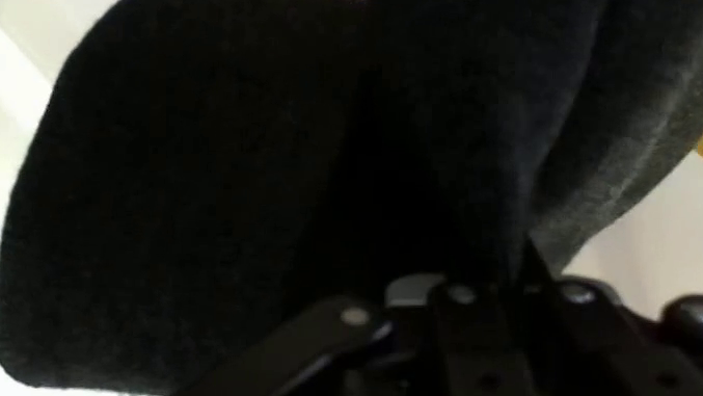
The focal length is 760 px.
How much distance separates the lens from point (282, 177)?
0.499 feet

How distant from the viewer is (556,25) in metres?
0.14

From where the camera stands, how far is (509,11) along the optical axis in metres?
0.14

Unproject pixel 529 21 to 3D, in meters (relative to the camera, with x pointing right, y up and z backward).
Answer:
(0.031, 0.031, -0.135)

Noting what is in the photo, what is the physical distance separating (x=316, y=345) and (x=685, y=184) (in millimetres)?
1884

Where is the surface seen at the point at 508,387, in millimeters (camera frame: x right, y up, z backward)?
(20, -24, -98)

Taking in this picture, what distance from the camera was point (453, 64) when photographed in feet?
0.45

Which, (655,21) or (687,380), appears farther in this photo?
(655,21)

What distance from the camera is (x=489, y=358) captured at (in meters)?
0.10

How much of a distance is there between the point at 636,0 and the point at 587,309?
5.8cm

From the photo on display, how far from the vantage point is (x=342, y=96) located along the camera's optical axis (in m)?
0.15

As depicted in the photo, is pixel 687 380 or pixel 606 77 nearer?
pixel 687 380

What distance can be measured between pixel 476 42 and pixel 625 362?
6.1cm

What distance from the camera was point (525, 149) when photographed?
135mm

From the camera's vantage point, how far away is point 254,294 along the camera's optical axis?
0.494 ft

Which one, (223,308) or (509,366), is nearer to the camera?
(509,366)

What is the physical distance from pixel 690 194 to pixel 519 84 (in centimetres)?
182.7

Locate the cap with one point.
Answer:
(188, 199)
